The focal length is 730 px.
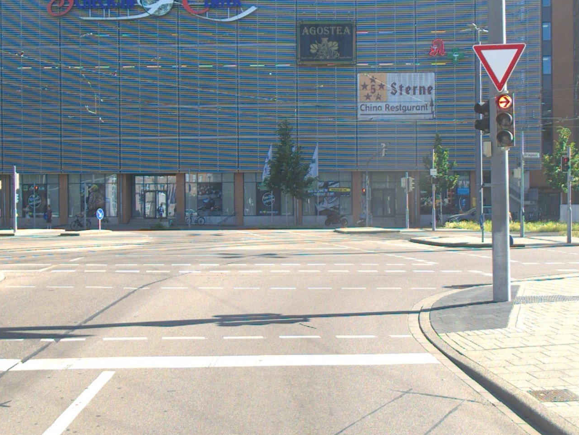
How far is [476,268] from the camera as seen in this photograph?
1827cm

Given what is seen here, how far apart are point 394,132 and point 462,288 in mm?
53026

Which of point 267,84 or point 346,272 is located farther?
point 267,84

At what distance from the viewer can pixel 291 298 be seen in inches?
499

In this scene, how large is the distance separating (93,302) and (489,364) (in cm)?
668

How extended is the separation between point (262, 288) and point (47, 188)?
57.3 meters

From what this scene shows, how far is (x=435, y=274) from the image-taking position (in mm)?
16733

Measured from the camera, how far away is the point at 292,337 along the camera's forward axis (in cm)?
879

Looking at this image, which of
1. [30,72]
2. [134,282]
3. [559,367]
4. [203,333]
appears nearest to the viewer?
[559,367]

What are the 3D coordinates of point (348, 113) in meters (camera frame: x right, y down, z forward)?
(5.33, -8.90, 66.22)

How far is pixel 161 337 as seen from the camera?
28.6 feet

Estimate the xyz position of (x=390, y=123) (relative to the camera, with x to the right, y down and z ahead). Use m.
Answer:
(9.08, -8.10, 66.25)

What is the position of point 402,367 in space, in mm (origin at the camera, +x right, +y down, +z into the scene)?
(1115, 1405, 7267)

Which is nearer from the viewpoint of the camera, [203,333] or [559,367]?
[559,367]

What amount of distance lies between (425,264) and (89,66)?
177ft

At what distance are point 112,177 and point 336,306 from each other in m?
58.2

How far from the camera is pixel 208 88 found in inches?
2606

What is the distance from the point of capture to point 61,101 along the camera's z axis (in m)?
66.4

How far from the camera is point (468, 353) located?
7.89m

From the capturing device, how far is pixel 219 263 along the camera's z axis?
1895 centimetres

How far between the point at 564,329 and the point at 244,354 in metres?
3.94

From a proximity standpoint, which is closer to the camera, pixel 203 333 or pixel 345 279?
pixel 203 333

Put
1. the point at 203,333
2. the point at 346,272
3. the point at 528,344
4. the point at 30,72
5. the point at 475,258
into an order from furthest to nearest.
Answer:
the point at 30,72, the point at 475,258, the point at 346,272, the point at 203,333, the point at 528,344
